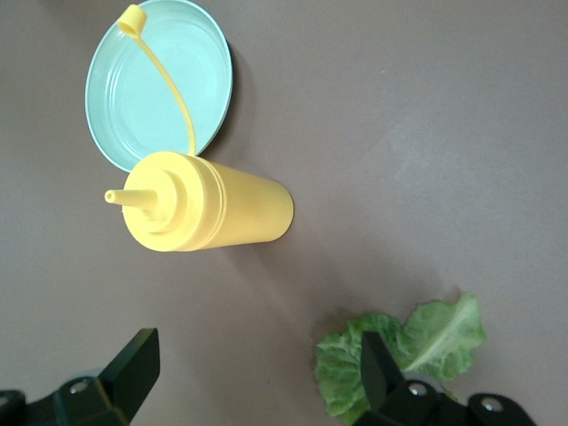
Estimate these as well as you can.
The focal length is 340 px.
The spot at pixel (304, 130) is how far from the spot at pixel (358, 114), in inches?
2.2 in.
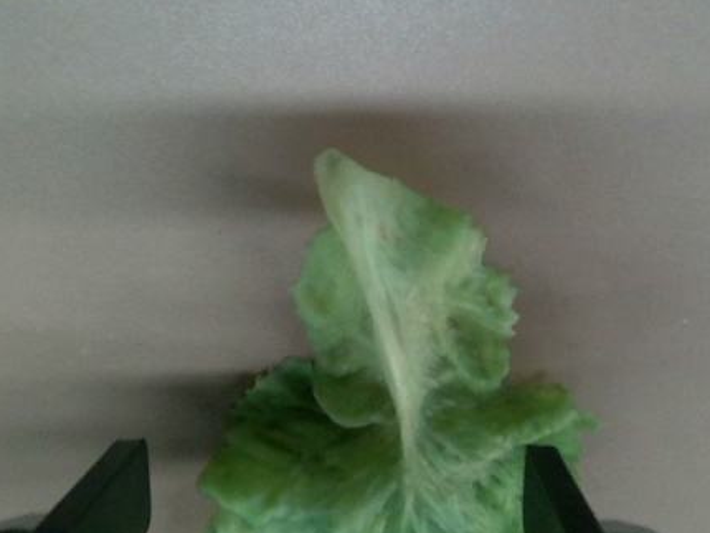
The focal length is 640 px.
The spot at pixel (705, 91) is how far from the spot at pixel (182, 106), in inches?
5.6 in.
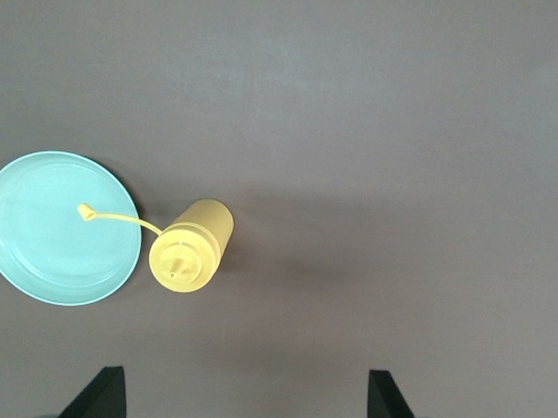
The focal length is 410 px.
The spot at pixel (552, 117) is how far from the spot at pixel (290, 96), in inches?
13.0 in.
